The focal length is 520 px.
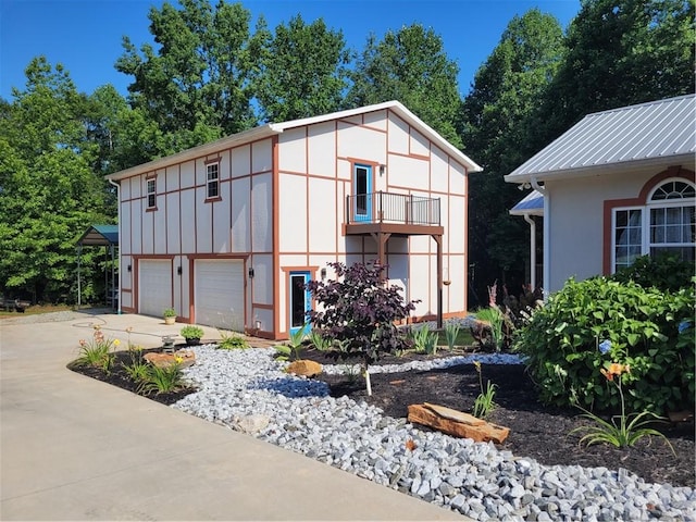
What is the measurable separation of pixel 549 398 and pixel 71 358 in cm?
958

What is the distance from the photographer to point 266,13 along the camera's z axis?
105 ft

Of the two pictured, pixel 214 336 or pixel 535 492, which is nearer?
pixel 535 492

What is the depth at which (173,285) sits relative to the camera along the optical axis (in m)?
18.3

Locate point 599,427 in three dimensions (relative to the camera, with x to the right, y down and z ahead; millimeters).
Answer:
(2363, 1567, 4898)

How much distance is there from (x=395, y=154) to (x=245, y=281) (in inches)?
251

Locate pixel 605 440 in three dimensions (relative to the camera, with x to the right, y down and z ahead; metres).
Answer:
(2.28, 1.60, 4.63)

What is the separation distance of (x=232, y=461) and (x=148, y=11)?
31.8 m

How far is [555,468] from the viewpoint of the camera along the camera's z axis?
4.25 m

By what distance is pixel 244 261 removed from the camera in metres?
14.9

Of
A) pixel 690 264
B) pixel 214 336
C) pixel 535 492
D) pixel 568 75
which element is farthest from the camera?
pixel 568 75

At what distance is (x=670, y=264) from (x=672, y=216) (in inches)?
115

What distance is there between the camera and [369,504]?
398 centimetres

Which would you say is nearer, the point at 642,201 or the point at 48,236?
the point at 642,201

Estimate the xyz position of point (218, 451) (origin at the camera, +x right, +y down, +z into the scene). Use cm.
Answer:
(-129, 189, 518)

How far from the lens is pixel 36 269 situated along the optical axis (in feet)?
75.9

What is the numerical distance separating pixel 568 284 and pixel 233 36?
97.5 ft

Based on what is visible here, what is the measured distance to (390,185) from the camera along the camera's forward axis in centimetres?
1683

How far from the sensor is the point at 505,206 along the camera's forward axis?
1043 inches

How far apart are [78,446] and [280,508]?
270cm

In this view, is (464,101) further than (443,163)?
Yes

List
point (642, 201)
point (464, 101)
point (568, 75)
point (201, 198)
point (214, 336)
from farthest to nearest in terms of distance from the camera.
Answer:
point (464, 101)
point (568, 75)
point (201, 198)
point (214, 336)
point (642, 201)

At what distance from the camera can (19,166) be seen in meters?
23.2
